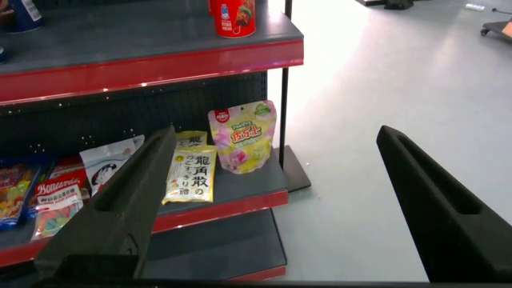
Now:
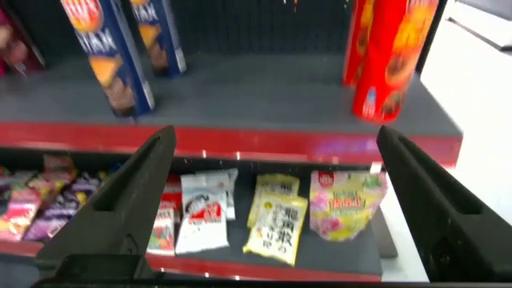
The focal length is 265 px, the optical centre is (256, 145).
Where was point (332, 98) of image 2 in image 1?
[199, 27]
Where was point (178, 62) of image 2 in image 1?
[28, 9]
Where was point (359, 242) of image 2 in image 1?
[266, 168]
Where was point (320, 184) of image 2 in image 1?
[218, 121]
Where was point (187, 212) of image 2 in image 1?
[95, 184]
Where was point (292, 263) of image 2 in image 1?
[210, 200]
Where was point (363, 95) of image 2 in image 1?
[218, 14]
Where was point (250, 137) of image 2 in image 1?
[122, 67]
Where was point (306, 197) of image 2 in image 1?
[215, 143]
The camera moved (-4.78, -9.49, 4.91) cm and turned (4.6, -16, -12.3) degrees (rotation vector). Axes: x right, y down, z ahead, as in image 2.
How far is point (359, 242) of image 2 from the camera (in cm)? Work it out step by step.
Same point in image 1: (266, 168)
Lens distortion: small
Corrected for the turn = (266, 168) rotated by (-4.6, 16, 12.3) degrees = (335, 201)
Parallax in y = 201 - 242 = -41 px
Pixels from centre = 201 - 145 = 56 px
Depth = (focal length * move down - pixels from centre * move ahead) / parallax = (265 * (-9.49) - 56 * 4.91) / (-41) = (-2514.85 - 274.96) / (-41) = -2789.81 / (-41) = 68.0 cm
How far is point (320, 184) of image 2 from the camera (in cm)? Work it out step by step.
Same point in image 1: (218, 121)
Lens distortion: small
Corrected for the turn = (218, 121) rotated by (-4.6, 16, 12.3) degrees = (296, 143)
Parallax in y = 143 - 184 = -41 px
Pixels from centre = 143 - 145 = -2 px
Depth = (focal length * move down - pixels from centre * move ahead) / parallax = (265 * (-9.49) - (-2) * 4.91) / (-41) = (-2514.85 - (-9.82)) / (-41) = -2505.03 / (-41) = 61.1 cm
